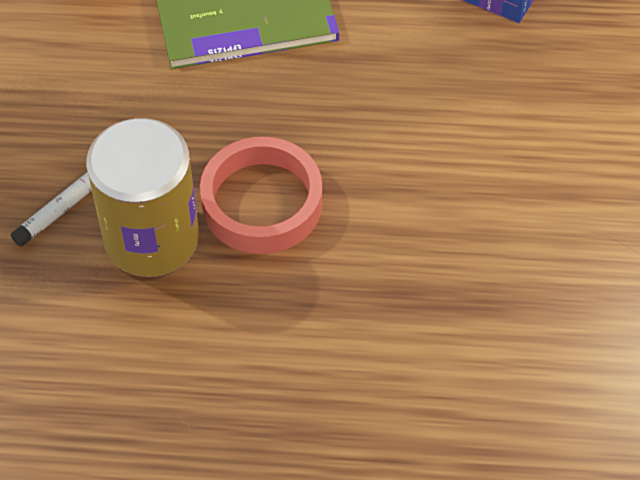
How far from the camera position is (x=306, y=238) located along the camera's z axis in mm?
1219

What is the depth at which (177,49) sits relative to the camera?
130.7 centimetres

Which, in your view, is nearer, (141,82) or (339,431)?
(339,431)

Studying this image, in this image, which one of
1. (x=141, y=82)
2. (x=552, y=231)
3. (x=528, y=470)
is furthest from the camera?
(x=141, y=82)

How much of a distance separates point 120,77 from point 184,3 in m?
0.088

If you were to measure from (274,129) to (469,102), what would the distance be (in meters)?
0.162

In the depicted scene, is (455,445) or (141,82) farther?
(141,82)

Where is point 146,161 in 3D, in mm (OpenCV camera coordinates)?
(-124, -56, 1124)

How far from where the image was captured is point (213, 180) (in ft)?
4.008

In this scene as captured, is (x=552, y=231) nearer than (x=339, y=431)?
No

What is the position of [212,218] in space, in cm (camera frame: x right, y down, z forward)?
(-8.2, -1.6, 120.1)

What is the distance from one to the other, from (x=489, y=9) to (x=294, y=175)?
238mm

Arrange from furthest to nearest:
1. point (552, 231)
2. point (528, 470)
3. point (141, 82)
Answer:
point (141, 82), point (552, 231), point (528, 470)

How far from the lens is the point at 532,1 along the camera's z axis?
1346 millimetres

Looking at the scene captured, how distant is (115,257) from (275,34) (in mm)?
254

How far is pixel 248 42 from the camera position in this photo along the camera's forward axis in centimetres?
131.1

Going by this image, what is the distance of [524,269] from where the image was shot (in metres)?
1.202

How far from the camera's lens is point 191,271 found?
120.3 centimetres

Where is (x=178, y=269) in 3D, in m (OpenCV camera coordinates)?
(-0.109, 0.023, 1.204)

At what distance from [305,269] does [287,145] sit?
104 mm

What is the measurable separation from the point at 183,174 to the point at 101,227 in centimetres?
9.1

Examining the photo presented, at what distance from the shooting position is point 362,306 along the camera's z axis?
3.888 feet

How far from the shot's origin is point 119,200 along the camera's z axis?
1.111 metres
